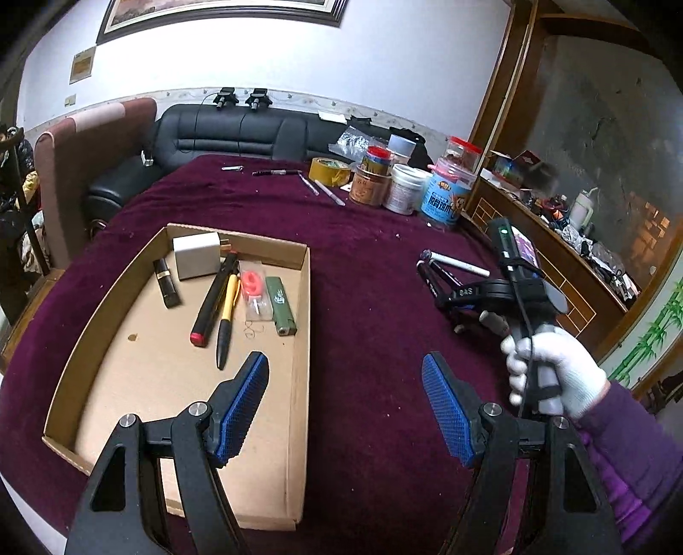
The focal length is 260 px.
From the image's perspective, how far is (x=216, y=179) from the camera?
499 mm

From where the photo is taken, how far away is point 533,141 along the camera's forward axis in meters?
1.124

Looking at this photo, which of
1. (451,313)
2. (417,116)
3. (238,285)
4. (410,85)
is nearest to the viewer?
(238,285)

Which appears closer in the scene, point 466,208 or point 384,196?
point 384,196

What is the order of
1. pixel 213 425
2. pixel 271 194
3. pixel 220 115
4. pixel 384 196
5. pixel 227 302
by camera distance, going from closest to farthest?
pixel 213 425 < pixel 227 302 < pixel 271 194 < pixel 384 196 < pixel 220 115

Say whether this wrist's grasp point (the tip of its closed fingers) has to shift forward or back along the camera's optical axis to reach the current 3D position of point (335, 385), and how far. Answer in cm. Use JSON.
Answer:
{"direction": "forward", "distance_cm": 9.9}

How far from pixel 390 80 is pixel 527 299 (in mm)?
1792

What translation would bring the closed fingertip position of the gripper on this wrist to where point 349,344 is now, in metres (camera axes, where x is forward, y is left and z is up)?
(0.142, -0.008, -0.024)

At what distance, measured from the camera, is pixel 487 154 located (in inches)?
50.10

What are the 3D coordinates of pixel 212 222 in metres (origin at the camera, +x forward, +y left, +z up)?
(0.377, 0.210, 0.106)

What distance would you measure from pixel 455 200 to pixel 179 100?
180.6cm

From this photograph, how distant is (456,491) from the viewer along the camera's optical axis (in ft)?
0.544

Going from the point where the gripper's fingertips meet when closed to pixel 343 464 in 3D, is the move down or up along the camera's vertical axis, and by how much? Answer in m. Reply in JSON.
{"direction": "down", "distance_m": 0.104}

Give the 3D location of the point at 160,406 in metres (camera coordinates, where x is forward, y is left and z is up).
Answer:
(0.159, 0.148, -0.095)

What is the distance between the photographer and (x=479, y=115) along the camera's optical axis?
131.0cm

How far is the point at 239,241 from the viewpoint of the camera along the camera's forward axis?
30.5 centimetres

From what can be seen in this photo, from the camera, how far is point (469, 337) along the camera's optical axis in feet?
1.081

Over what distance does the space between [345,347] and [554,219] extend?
1.187 m

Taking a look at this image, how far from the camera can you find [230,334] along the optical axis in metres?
0.235

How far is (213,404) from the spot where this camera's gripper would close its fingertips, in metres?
0.072

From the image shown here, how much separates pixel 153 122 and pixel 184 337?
5.941 feet

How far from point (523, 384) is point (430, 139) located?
190.8 cm

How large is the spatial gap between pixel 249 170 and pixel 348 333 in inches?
20.43

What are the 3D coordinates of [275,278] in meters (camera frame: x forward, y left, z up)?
(0.296, 0.078, 0.011)

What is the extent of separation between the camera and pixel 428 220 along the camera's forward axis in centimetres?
58.8

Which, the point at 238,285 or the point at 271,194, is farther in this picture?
the point at 271,194

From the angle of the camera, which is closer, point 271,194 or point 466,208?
point 271,194
